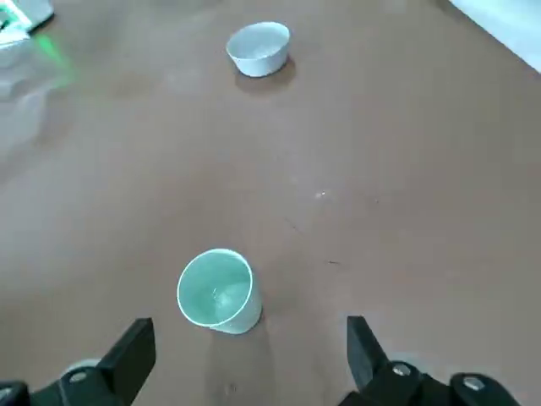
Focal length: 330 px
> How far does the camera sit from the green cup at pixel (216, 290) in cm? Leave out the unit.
37.4
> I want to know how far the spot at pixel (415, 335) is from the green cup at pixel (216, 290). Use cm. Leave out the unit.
21.5
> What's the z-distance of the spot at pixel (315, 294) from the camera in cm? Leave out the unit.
37.1
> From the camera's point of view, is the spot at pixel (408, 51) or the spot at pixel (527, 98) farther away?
spot at pixel (408, 51)
